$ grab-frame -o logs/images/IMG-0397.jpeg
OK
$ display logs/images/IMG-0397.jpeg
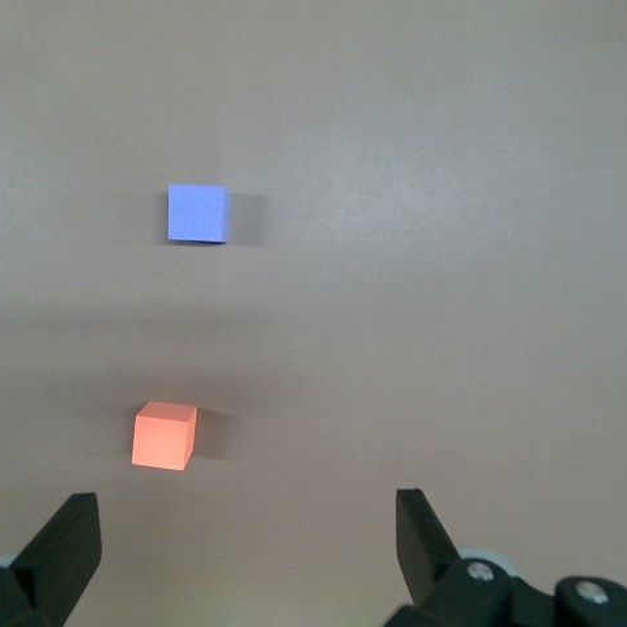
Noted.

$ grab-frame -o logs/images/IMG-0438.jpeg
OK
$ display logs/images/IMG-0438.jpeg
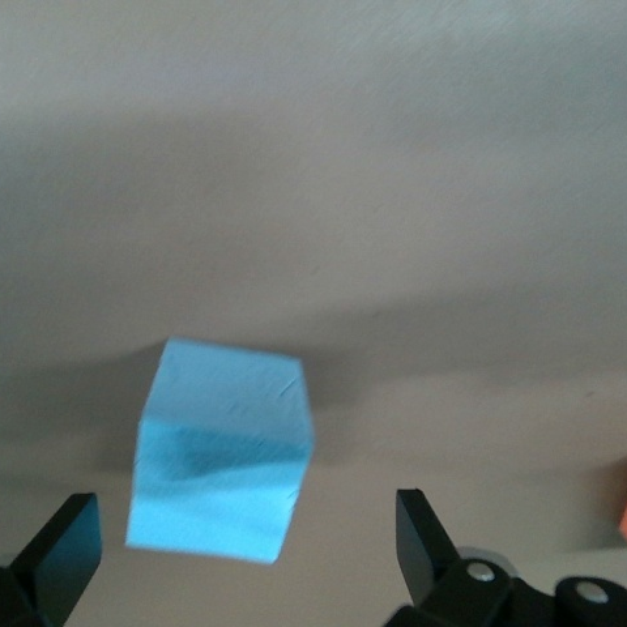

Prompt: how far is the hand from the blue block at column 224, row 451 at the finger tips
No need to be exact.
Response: 2 cm.

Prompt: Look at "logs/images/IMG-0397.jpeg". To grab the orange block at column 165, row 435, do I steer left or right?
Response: Left.

